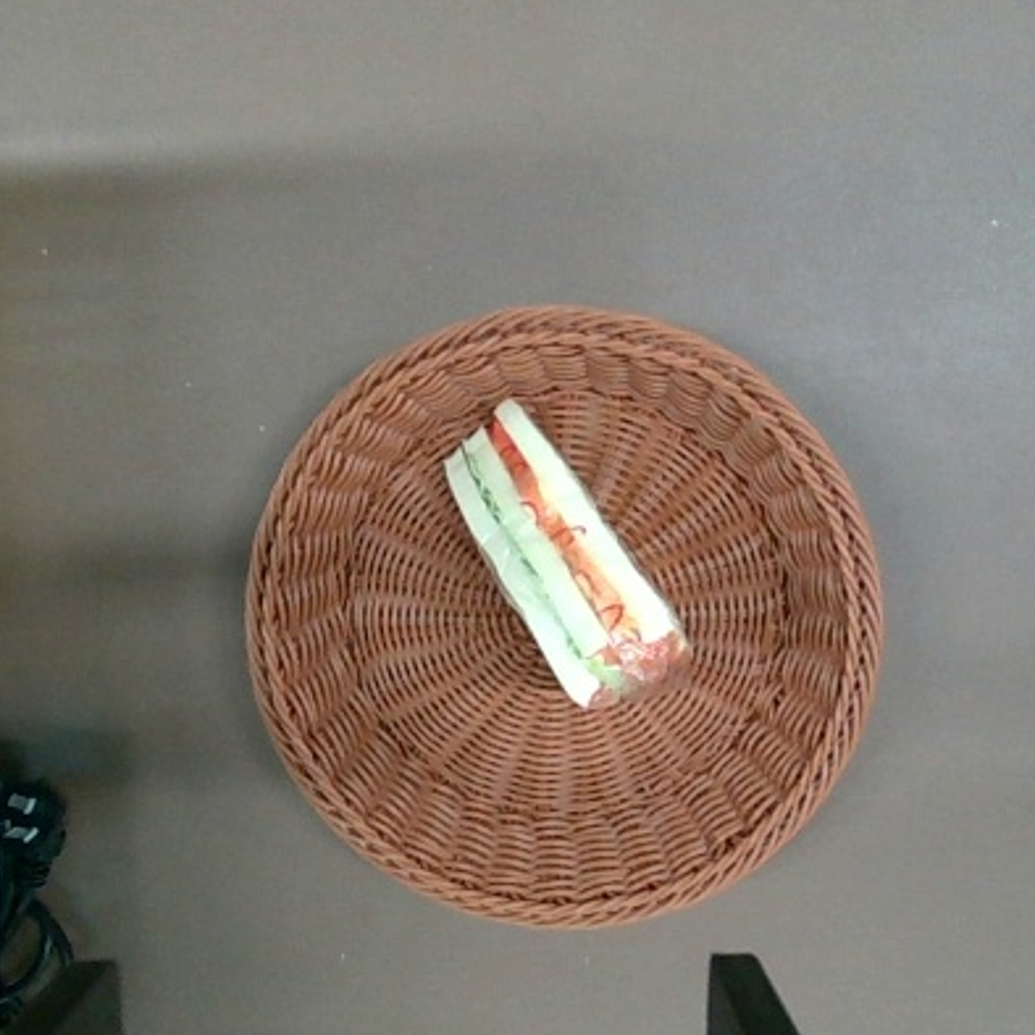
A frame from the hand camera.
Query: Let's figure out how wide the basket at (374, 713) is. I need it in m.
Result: ~0.29 m
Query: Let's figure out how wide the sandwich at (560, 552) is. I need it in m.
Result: ~0.05 m
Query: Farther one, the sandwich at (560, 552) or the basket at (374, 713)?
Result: The basket
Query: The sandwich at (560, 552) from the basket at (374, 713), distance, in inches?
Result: ~6 in
